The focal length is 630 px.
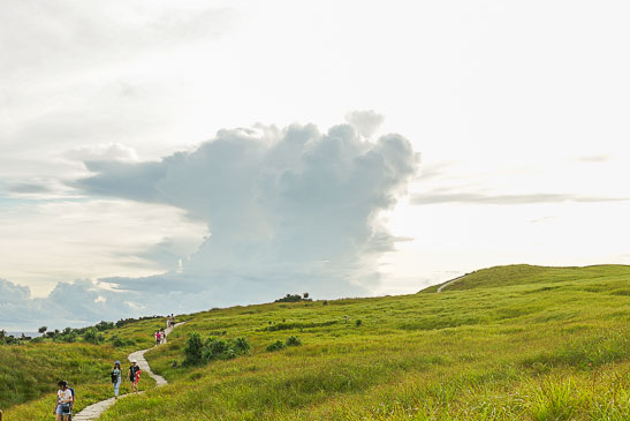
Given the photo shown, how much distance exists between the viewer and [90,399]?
29.0 meters

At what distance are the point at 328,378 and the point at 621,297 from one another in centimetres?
3162

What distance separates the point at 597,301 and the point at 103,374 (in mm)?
33318

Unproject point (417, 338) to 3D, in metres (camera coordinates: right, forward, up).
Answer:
(5.84, 36.90, -7.71)

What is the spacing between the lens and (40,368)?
38.1m

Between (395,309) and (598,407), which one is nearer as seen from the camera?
(598,407)

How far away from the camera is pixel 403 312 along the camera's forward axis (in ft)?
199

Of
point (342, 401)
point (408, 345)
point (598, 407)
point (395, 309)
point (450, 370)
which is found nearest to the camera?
point (598, 407)

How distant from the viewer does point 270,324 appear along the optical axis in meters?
65.3

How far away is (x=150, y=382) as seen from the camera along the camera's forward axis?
36.1 meters

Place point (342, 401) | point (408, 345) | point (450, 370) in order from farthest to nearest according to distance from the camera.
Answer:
1. point (408, 345)
2. point (450, 370)
3. point (342, 401)

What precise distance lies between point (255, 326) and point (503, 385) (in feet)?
174

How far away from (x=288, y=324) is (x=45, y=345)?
937 inches

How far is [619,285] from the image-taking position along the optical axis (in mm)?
53798

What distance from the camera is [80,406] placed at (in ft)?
87.1

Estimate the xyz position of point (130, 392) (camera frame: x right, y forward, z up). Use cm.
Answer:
(-960, 3056, -954)

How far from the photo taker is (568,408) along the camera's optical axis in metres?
8.31

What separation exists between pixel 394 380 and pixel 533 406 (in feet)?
35.0

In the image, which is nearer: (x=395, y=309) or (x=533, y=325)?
(x=533, y=325)

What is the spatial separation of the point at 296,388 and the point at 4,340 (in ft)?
163

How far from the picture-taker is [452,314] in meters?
51.5

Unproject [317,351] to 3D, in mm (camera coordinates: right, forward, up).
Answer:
(48, 35144, -8180)

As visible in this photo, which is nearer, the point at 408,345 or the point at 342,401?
the point at 342,401
